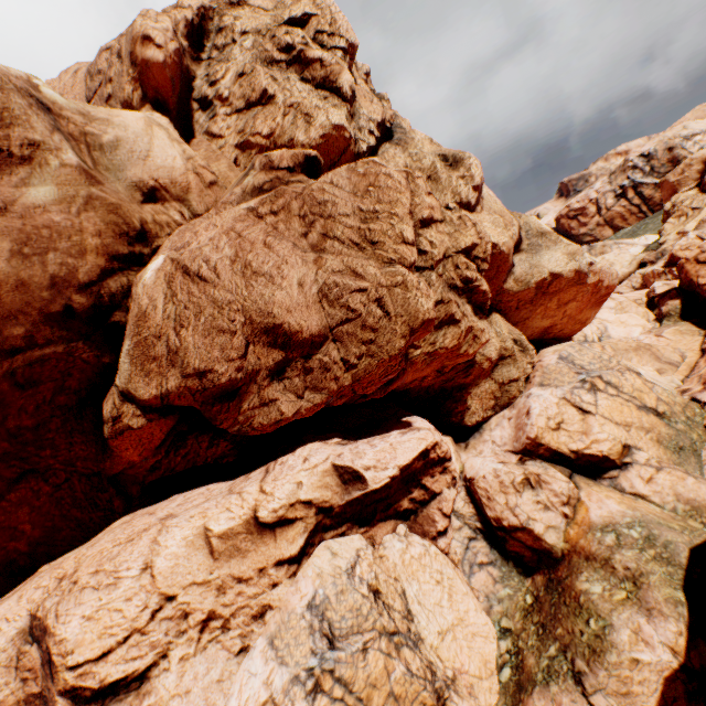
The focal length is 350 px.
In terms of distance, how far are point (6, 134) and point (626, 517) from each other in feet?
70.2

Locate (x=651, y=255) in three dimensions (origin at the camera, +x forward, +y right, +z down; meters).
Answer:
(30.20, 25.53, -8.35)

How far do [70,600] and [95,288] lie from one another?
8049 mm

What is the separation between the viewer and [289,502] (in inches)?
419

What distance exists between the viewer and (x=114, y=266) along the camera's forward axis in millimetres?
10758

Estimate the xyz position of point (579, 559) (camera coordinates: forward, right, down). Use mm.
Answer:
(12000, 7706, 7031)

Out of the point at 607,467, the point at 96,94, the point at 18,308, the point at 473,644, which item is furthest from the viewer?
the point at 96,94

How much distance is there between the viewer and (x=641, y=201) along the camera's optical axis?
248 feet

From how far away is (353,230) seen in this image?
11.7 m

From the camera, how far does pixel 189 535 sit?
32.2 feet

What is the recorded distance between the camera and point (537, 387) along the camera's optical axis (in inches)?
653

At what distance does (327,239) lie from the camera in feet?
38.4

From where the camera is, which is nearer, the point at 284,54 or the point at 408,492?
the point at 408,492

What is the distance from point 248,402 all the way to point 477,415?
465 inches

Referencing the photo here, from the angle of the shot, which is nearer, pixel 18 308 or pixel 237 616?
pixel 18 308

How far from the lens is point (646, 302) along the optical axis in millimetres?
25250

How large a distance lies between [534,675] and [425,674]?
3.53 metres

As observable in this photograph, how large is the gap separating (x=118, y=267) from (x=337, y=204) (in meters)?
7.17

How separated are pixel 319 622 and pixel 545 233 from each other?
726 inches

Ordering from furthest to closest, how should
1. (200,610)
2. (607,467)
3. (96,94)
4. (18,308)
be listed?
(96,94), (607,467), (200,610), (18,308)

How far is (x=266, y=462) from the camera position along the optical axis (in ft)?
42.4

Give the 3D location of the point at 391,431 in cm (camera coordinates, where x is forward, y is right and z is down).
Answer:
(1374, 148, 307)

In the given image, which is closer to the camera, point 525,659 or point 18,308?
point 18,308
